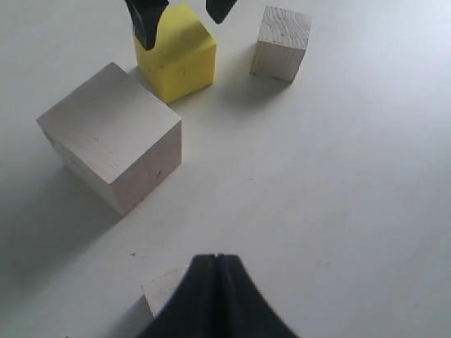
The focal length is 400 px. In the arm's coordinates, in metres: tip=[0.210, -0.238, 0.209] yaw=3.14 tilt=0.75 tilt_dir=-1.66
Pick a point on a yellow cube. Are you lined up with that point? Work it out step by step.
Yellow cube: pixel (178, 67)
Spot straight below the gripper: (194, 322)
Error right in the image ≈ -0.021 m
Error up in the image ≈ 0.223 m
Image right, in the arm's axes = (cos(yaw), sin(yaw)) = (cos(3.14), sin(3.14)) = (-1.000, 0.002)
Image up, in the arm's axes = (-sin(yaw), cos(yaw)) = (-0.002, -1.000)
Move = error right * image right + error up * image up = -0.021 * (-1.000, 0.002) + 0.223 * (-0.002, -1.000) = (0.021, -0.223) m
Goal = tip + move = (0.210, -0.238) + (0.021, -0.223) = (0.231, -0.461) m
Length of the move = sqrt(0.021^2 + (-0.223)^2) = 0.224 m
Lined up (within 0.02 m)? 0.224 >= 0.02, so no
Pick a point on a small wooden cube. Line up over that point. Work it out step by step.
Small wooden cube: pixel (111, 131)
Spot straight below the gripper: (194, 322)
Error right in the image ≈ -0.069 m
Error up in the image ≈ 0.136 m
Image right, in the arm's axes = (cos(yaw), sin(yaw)) = (cos(3.14), sin(3.14)) = (-1.000, 0.002)
Image up, in the arm's axes = (-sin(yaw), cos(yaw)) = (-0.002, -1.000)
Move = error right * image right + error up * image up = -0.069 * (-1.000, 0.002) + 0.136 * (-0.002, -1.000) = (0.069, -0.136) m
Goal = tip + move = (0.210, -0.238) + (0.069, -0.136) = (0.279, -0.374) m
Length of the move = sqrt(0.069^2 + (-0.136)^2) = 0.153 m
Lined up before the move (within 0.02 m)? 0.153 >= 0.02, so no
